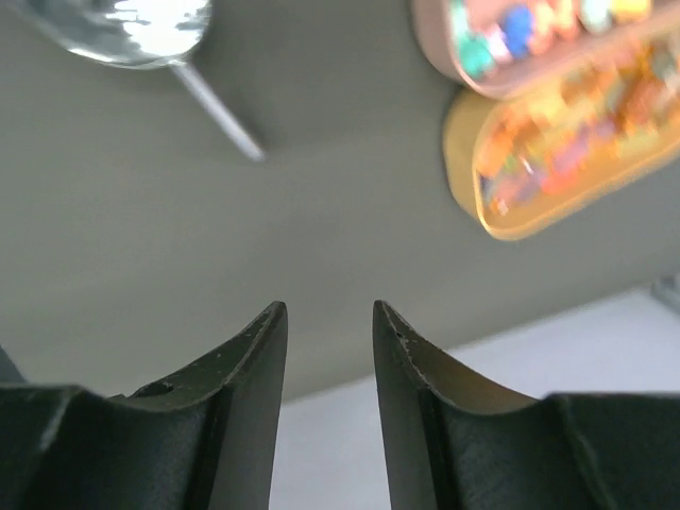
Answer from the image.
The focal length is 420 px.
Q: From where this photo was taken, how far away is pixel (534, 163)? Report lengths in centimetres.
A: 28.5 centimetres.
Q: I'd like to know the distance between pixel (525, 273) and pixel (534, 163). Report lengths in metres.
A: 0.131 metres.
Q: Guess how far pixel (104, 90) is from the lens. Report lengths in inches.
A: 7.6 inches.
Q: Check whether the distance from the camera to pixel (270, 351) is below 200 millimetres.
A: Yes.
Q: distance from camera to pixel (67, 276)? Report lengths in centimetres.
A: 23.5 centimetres.
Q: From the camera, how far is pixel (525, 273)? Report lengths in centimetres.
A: 38.3 centimetres.
